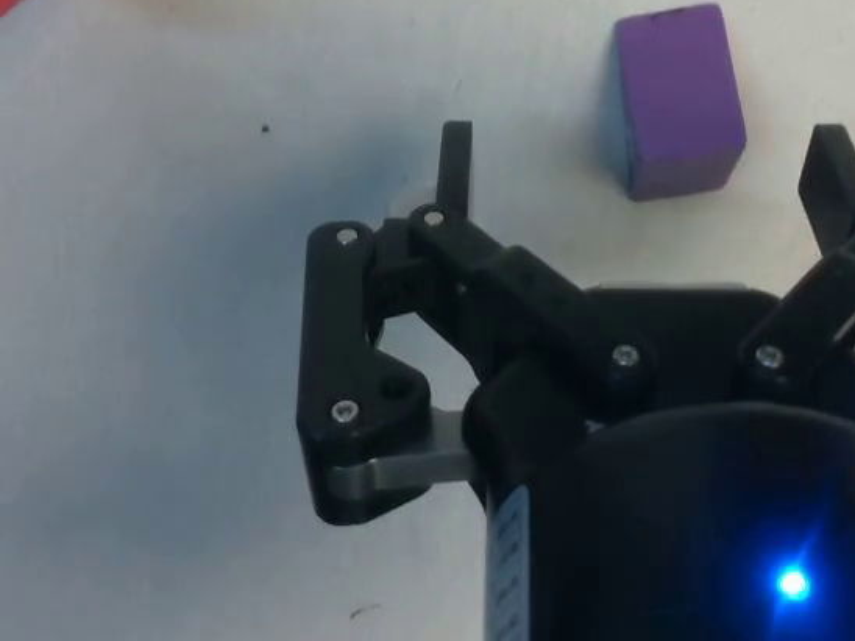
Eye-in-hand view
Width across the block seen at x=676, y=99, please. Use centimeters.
I'd say 3.0 centimeters.
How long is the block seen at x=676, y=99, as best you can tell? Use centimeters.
It's 5.5 centimeters long.
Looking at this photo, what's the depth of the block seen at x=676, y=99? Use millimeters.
The camera is 252 millimeters from the block seen at x=676, y=99.
